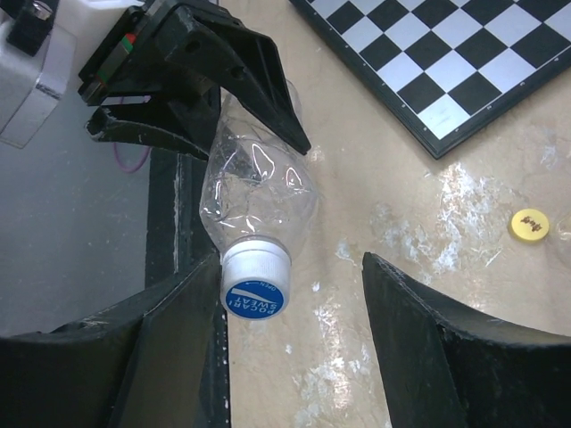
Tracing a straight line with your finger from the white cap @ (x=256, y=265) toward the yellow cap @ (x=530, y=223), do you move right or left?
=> right
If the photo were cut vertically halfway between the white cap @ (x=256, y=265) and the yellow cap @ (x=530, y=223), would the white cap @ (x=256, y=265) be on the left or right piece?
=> left
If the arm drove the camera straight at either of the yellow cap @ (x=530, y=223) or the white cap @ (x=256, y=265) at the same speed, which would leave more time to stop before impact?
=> the yellow cap
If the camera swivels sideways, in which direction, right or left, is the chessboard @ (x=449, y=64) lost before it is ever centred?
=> left
